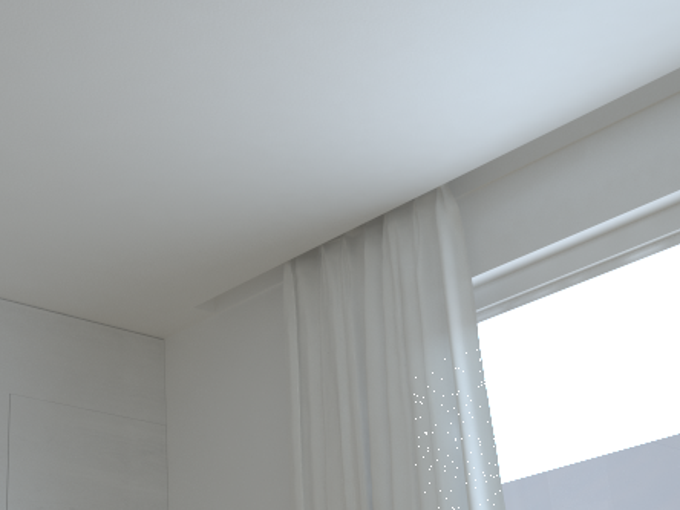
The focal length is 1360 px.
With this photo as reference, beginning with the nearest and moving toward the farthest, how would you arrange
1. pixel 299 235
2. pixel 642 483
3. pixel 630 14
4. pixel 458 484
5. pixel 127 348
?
pixel 630 14
pixel 642 483
pixel 458 484
pixel 299 235
pixel 127 348

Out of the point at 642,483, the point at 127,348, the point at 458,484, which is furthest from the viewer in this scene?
the point at 127,348

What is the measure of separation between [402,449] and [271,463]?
1.95 ft

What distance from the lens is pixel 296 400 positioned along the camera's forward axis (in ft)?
12.8

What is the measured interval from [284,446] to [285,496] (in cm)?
15

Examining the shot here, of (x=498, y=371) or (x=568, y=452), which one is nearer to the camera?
(x=568, y=452)

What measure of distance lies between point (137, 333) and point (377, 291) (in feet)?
3.44

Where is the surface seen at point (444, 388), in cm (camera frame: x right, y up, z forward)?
(27, -34, 354)

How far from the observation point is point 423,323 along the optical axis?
3602mm

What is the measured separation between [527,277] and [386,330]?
41cm

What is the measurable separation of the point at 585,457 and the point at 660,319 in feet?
1.25

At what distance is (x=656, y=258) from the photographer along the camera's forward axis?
132 inches

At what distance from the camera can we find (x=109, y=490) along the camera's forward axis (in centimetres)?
417

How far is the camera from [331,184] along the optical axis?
142 inches

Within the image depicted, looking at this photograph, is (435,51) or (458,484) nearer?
(435,51)

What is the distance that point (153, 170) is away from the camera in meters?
3.44

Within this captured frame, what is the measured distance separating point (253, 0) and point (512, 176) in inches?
42.4

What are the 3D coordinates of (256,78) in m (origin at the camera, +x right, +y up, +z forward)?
(-0.19, 0.40, 3.08)

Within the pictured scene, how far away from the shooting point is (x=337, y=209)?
3732 millimetres

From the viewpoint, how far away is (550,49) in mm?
3074

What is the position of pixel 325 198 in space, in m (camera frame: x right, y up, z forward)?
(-0.04, 0.15, 3.67)

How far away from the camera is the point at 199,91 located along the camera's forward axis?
311cm
